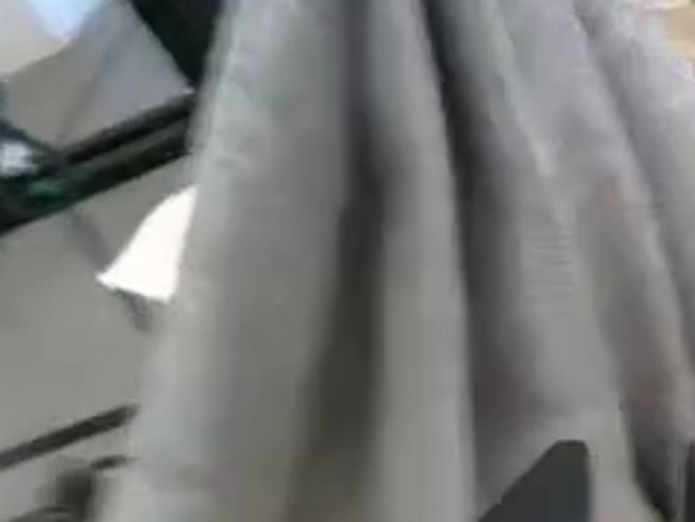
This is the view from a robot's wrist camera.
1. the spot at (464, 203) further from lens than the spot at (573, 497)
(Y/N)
Y
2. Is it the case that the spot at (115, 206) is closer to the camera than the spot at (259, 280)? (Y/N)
N
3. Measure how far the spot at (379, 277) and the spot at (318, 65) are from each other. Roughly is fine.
Going straight from the spot at (379, 277) to the spot at (318, 65) covers 3 centimetres.
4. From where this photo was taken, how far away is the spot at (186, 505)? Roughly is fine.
Looking through the camera, the spot at (186, 505) is about 15 centimetres away.
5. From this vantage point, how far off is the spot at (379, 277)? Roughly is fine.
The depth of the spot at (379, 277) is 16 centimetres.
